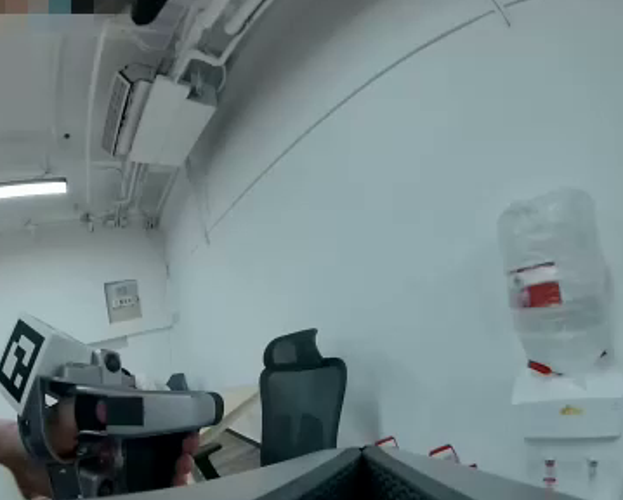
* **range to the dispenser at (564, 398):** 34 centimeters.
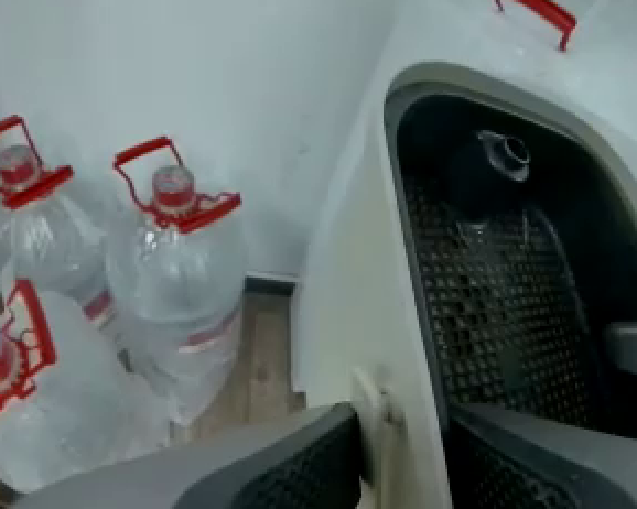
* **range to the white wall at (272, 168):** 62 centimeters.
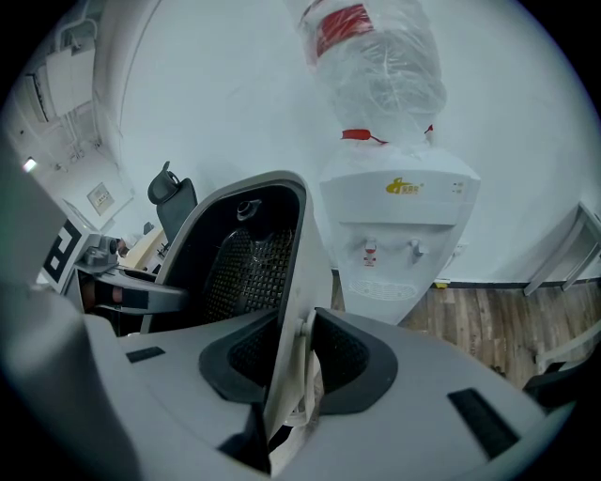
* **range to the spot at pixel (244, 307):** 15 centimeters.
